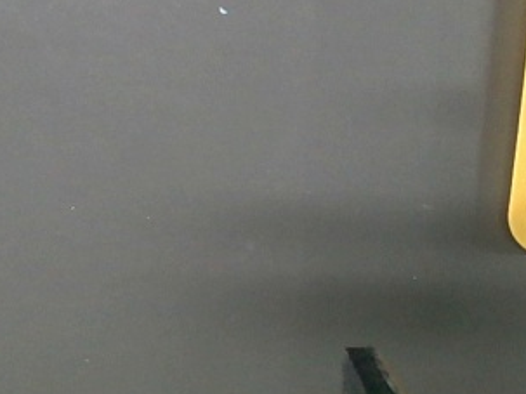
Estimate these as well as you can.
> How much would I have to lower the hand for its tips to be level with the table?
42.3 centimeters.
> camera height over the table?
57.3 centimeters.
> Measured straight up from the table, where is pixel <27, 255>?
0.0 centimeters.
